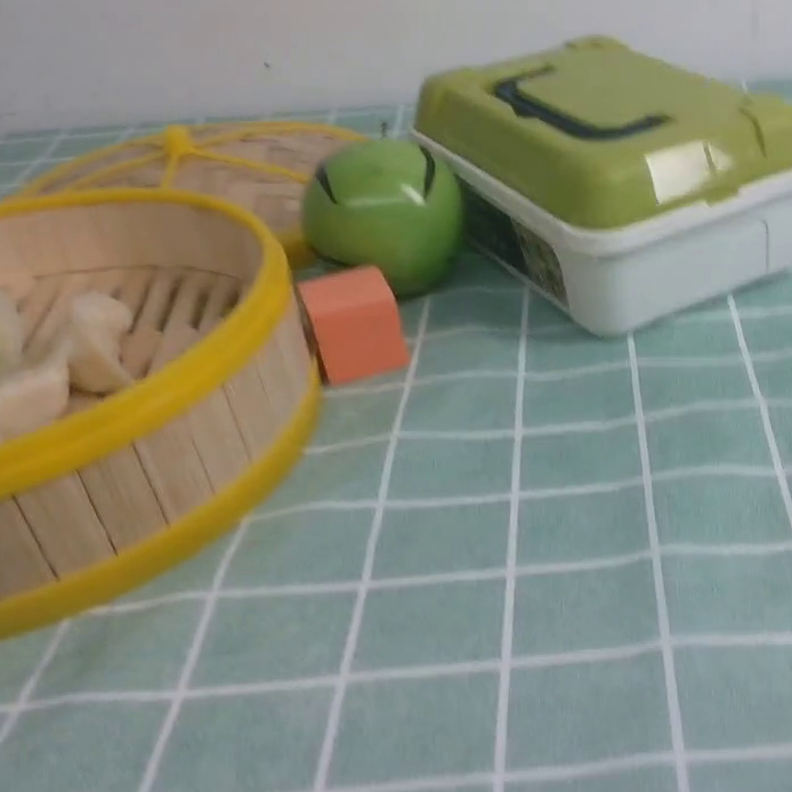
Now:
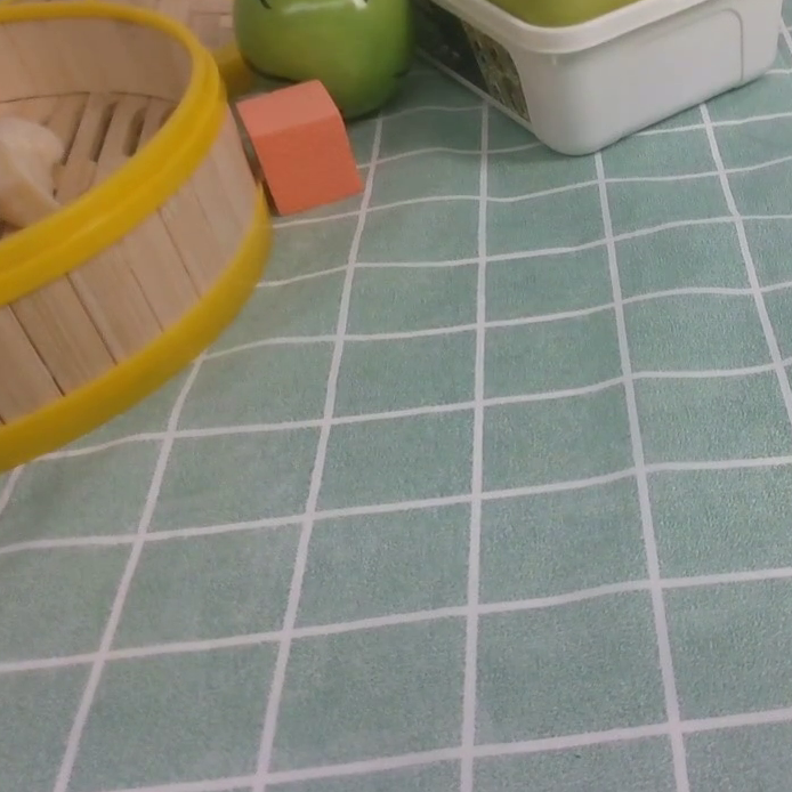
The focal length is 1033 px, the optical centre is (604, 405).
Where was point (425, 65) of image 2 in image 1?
[473, 251]
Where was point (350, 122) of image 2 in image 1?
[402, 302]
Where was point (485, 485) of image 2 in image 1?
[514, 652]
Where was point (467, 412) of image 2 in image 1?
[499, 580]
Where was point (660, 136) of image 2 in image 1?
[689, 323]
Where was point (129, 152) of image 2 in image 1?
[194, 324]
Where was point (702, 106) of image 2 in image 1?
[729, 296]
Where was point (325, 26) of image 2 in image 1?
[386, 219]
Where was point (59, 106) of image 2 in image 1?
[130, 278]
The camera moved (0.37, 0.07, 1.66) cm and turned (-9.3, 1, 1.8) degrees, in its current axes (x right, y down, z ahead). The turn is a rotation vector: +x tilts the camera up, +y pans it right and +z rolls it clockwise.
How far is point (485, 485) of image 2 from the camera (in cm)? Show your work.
Same point in image 1: (514, 652)
Lens distortion: small
Without the rotation = (514, 652) rotated by (9.3, -1, -1.8) degrees = (503, 483)
Parallax in x = 503 - 485 = 18 px
Pixels from centre = 503 - 604 = -101 px
Depth = (focal length · move right - pixels from centre · move ahead) / parallax = (1033 · 0.37 - (-101) · 1.66) / 18 = (382.21 - (-167.66)) / 18 = 549.87 / 18 = 30.5 cm
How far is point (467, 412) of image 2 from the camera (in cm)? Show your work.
Same point in image 1: (499, 580)
Lens distortion: small
Without the rotation = (499, 580) rotated by (9.3, -1, -1.8) degrees = (485, 414)
Parallax in x = 485 - 467 = 18 px
Pixels from centre = 485 - 604 = -119 px
Depth = (focal length · move right - pixels from centre · move ahead) / parallax = (1033 · 0.37 - (-119) · 1.66) / 18 = (382.21 - (-197.54)) / 18 = 579.75 / 18 = 32.2 cm
